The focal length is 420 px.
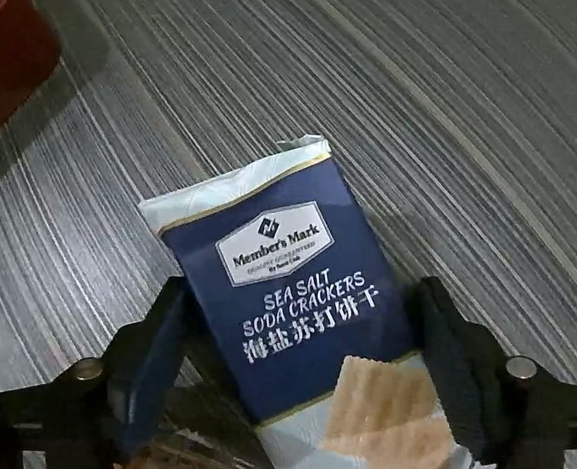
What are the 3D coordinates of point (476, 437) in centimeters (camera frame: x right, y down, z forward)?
(3.5, 4.0, 6.9)

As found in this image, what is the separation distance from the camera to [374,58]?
152 millimetres

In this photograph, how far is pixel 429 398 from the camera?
0.349 feet

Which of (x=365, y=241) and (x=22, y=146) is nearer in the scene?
(x=365, y=241)

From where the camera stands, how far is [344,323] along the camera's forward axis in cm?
11.0

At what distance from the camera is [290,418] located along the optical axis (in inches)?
4.19

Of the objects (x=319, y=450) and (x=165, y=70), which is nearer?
(x=319, y=450)

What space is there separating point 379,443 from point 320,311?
4.1 cm

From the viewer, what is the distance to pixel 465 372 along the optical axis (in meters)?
0.081

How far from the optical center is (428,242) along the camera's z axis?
0.138 m

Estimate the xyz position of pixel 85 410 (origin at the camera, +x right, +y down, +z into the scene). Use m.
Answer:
(-0.039, 0.035, 0.070)

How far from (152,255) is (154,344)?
55mm

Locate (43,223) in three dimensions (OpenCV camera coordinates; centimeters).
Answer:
(-9.4, -0.1, 14.3)

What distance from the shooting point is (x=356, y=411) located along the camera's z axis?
0.106 m

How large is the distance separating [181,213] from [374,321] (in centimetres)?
6.0

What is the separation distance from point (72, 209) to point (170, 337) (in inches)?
2.96

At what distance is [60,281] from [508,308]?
0.159 meters

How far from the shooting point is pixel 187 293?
11.5 centimetres

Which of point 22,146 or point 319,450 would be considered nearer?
point 319,450

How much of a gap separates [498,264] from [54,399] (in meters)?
0.137

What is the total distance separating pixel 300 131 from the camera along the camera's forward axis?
0.480 ft
